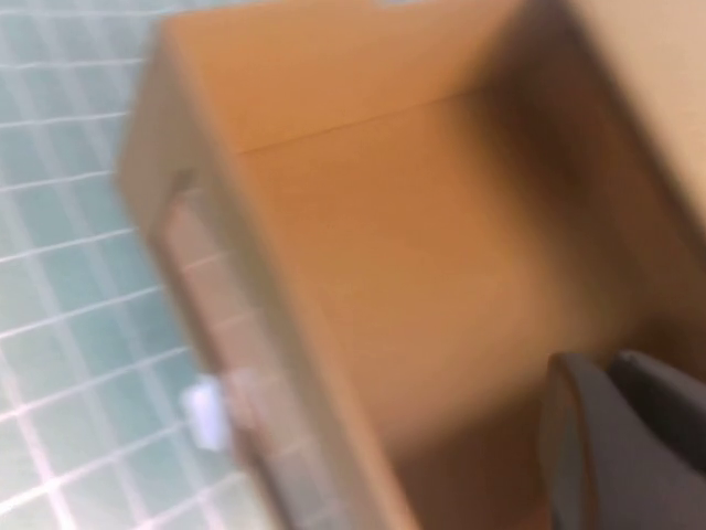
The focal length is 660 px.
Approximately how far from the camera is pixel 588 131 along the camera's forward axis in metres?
0.388

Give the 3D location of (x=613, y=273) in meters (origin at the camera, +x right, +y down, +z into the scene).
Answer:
(0.162, 0.001, 0.402)

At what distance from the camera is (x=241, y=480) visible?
0.457m

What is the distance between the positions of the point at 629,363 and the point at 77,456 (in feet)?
1.231

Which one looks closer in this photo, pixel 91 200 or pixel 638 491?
pixel 638 491

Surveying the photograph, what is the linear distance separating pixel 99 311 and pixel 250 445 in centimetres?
19.2

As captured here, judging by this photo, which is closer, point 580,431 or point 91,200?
point 580,431

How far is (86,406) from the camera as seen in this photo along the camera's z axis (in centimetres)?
42.2

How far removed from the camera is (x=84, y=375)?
16.89 inches

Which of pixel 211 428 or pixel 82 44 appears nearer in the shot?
pixel 211 428

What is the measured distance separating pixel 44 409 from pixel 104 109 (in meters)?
0.244

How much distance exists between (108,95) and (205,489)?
0.317 m

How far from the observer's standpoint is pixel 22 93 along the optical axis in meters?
0.496

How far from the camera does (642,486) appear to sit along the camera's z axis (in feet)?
0.236

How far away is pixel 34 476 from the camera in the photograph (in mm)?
389

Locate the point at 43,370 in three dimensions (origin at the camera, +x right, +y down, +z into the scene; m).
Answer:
(-0.186, 0.061, 0.417)

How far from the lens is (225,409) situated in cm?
31.8
